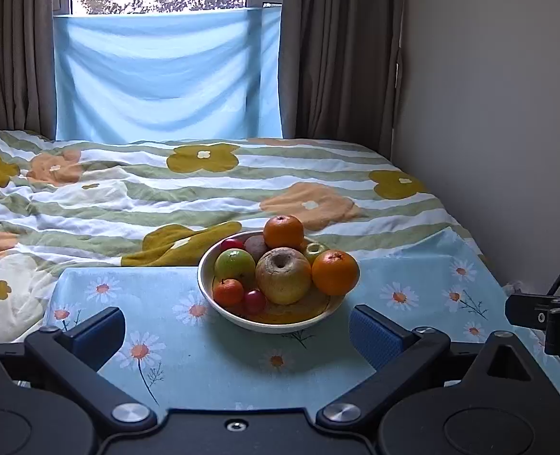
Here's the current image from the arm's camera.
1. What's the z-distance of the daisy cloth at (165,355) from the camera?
37.9 centimetres
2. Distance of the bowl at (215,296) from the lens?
42.3 centimetres
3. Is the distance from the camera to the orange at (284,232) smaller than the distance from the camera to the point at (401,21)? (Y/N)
Y
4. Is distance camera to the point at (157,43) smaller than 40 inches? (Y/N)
N
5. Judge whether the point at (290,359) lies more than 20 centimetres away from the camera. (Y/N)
Y
